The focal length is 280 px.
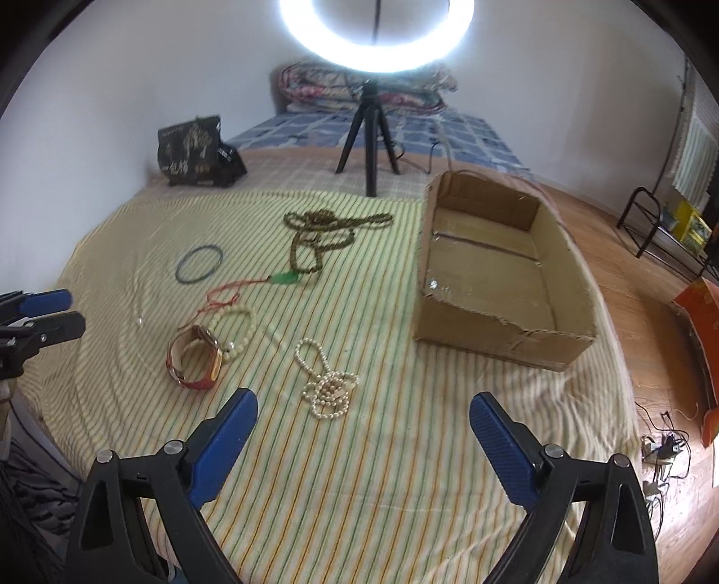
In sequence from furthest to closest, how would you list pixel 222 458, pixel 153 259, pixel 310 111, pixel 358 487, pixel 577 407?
pixel 310 111 → pixel 153 259 → pixel 577 407 → pixel 358 487 → pixel 222 458

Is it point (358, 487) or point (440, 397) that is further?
point (440, 397)

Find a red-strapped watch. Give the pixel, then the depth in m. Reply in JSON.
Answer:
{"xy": [195, 359], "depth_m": 0.227}

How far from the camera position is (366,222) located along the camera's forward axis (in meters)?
0.351

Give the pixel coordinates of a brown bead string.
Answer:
[324,236]

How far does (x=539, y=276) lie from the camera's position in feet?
0.981

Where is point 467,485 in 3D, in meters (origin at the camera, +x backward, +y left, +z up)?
(-0.164, -0.078, -0.128)

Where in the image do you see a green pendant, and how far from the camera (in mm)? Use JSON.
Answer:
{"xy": [282, 279], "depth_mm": 286}

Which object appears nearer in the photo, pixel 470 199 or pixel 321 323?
pixel 321 323

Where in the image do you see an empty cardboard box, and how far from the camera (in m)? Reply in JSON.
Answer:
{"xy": [499, 269], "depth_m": 0.301}

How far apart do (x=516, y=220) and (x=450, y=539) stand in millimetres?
409

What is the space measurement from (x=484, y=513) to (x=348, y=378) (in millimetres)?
157

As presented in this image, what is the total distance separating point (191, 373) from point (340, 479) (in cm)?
16.3

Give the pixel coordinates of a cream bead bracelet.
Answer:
(234,330)

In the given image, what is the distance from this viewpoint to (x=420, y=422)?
19.8 cm

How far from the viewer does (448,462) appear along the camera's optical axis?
177 mm

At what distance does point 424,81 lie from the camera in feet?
2.629

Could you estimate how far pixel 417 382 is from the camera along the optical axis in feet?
0.720

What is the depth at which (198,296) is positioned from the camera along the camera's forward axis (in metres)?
0.272

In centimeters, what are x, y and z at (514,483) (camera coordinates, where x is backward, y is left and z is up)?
(-6.3, -4.7, -5.2)

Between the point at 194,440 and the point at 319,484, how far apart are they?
0.131 meters

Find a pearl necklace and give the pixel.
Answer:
(325, 386)

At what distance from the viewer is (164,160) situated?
1.439 ft
